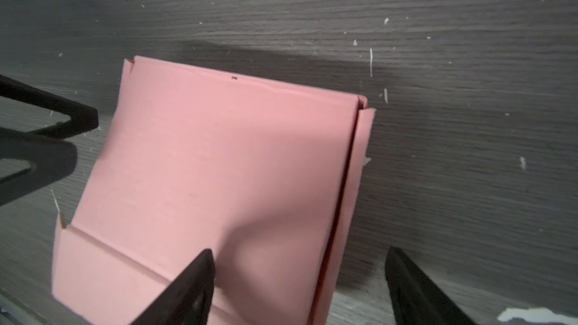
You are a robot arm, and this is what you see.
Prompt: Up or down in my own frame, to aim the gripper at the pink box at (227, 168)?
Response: It's up.

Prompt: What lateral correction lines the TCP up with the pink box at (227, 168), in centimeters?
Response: It's 3.8 cm left.

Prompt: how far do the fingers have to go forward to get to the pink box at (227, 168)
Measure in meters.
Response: Still 0.025 m.

